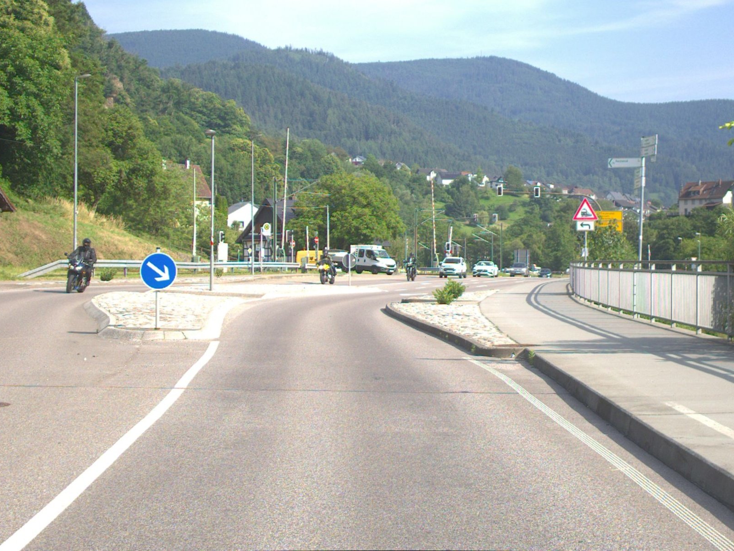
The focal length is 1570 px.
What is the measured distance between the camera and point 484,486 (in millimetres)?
10196

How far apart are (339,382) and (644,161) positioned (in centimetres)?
1683

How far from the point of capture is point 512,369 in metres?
20.0

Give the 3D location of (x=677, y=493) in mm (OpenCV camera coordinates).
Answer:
(1976, 1378, 9977)

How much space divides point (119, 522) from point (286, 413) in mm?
5899

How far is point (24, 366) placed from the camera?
19068 mm

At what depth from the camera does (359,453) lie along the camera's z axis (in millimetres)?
11695

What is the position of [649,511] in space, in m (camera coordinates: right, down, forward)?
(1.65, 1.37, 9.20)

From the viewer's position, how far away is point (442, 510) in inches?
363

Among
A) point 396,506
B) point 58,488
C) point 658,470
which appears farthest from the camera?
point 658,470

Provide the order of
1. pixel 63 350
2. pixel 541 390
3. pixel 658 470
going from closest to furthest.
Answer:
pixel 658 470 → pixel 541 390 → pixel 63 350

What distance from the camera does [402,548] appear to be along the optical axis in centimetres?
799

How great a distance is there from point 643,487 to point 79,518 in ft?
12.2

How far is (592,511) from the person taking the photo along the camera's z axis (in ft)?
30.2

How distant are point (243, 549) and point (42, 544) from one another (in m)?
1.03

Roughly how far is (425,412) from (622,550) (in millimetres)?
7020

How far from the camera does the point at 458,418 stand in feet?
47.4

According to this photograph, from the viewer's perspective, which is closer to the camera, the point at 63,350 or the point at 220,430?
the point at 220,430

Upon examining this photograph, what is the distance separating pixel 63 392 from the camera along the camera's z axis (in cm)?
1599

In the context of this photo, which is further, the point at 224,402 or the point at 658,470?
the point at 224,402

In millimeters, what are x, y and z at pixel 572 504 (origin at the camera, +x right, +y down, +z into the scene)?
(1230, 1358, 9397)

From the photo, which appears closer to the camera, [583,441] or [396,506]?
[396,506]

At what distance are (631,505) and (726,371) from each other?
8424 mm
